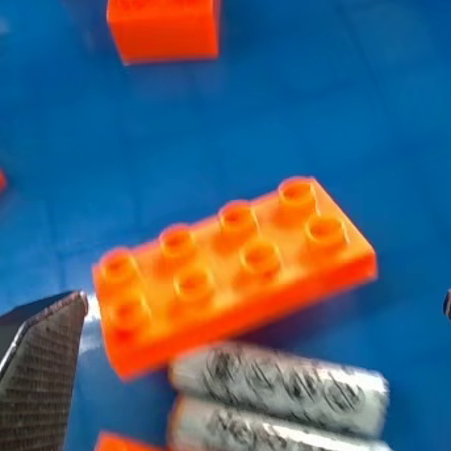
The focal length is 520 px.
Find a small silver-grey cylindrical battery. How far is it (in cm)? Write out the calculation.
Pixel: (335, 397)
Endpoints: (172, 362), (385, 408)
Size in pixels = √((385 - 172)² + (408 - 362)²) = 218 px
True size ≈ 4.9 cm
Distance = focal length × true size / size in pixels = 520 × 4.9 / 218 = 11.7 cm
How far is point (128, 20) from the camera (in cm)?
15.9
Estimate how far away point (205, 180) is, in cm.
15.4
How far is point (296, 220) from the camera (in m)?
0.126
